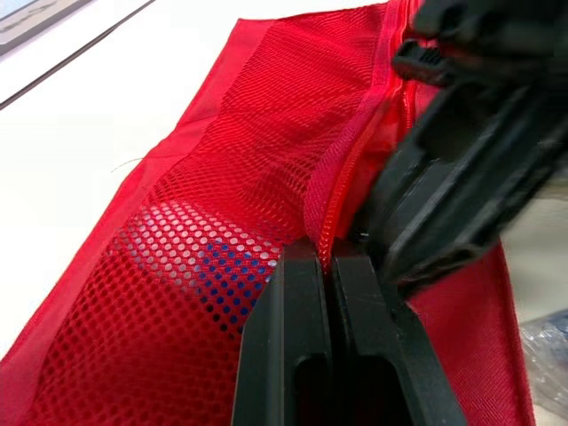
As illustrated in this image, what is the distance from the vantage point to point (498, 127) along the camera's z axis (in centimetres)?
8.4

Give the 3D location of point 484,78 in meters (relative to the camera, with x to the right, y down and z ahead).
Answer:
(0.053, -0.036, 0.093)

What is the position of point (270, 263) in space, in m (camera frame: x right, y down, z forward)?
(-0.004, 0.014, 0.102)

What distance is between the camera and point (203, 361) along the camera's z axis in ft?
0.30

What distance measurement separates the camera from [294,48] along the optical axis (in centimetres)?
18.5

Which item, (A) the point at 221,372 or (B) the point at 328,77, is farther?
(B) the point at 328,77

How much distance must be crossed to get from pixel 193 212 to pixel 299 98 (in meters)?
0.07

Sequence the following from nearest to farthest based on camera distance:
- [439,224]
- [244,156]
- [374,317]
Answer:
[374,317]
[439,224]
[244,156]

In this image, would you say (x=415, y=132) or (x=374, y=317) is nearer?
(x=374, y=317)

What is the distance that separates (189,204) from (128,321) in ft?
0.14

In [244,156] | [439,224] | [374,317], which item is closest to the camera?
[374,317]

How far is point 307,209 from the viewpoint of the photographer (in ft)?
0.33

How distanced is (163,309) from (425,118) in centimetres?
9.5

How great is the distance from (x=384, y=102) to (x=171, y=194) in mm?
88

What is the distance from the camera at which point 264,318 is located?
0.07 m

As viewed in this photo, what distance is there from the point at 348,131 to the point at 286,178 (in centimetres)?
2.7

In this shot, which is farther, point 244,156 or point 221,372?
point 244,156

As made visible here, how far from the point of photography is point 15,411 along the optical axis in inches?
3.88

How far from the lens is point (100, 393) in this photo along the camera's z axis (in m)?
0.09

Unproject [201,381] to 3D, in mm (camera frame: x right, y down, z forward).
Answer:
(-22, 43, 89)

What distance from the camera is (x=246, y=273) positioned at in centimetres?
10.2

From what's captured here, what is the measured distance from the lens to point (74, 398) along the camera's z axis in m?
0.10

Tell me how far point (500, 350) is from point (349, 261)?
0.07m
